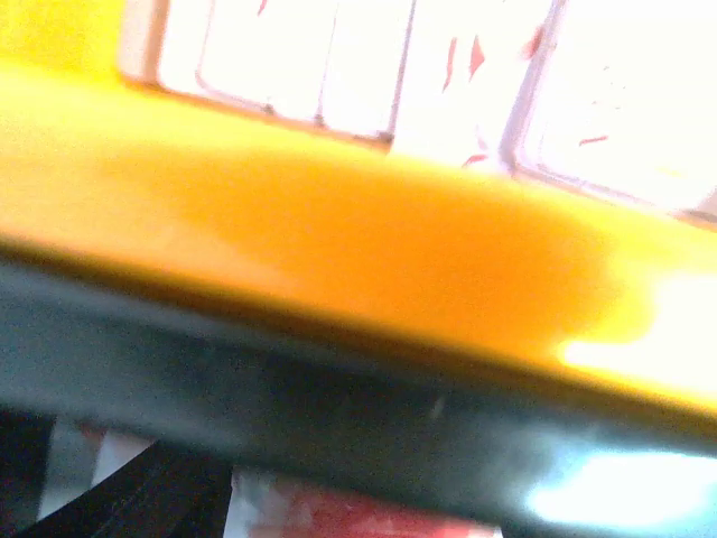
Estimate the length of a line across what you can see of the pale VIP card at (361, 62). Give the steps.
True size: about 1.4 cm
Edges: (329, 57), (401, 70)
Apparent size = sqrt((401 - 329)^2 + (70 - 57)^2) = 73 px
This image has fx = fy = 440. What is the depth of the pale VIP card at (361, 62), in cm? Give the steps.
Distance from the camera = focal length * true size / apparent size = 440 * 1.4 / 73 = 8.4 cm
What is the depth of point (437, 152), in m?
0.086
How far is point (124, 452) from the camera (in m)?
0.100
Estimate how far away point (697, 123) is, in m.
0.085
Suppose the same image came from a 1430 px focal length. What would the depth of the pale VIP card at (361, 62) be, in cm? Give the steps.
Distance from the camera = focal length * true size / apparent size = 1430 * 1.4 / 73 = 27.4 cm
